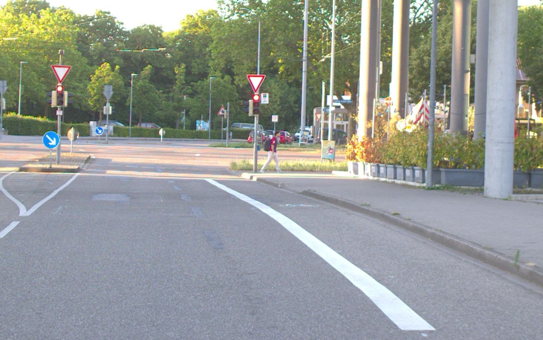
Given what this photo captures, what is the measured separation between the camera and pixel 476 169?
34.2 m

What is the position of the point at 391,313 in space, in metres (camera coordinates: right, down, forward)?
(0.95, 1.13, 10.88)

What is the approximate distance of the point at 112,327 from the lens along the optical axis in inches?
392

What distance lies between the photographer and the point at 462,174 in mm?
34150

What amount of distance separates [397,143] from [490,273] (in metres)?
27.6

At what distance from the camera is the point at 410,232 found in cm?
1922

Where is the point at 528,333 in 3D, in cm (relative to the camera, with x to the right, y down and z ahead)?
(185, 117, 994)

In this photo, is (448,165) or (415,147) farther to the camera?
(415,147)

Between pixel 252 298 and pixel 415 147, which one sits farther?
pixel 415 147

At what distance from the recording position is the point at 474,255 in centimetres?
1586

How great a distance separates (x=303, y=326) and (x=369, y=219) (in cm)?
1179

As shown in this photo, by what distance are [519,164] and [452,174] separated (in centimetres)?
577

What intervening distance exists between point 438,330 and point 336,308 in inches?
54.9

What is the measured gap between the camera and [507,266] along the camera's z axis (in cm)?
1455

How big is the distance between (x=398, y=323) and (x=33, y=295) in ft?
10.8

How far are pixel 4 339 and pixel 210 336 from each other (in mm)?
1426

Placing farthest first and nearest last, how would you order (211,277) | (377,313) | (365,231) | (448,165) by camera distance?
(448,165) → (365,231) → (211,277) → (377,313)

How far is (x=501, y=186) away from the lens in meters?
29.2

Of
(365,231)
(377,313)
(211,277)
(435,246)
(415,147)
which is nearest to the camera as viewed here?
(377,313)

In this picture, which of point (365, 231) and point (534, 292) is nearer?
point (534, 292)

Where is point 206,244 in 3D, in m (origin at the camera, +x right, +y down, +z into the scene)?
(-0.81, 0.92, 17.05)

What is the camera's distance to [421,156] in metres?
38.0

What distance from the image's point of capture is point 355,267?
14464mm
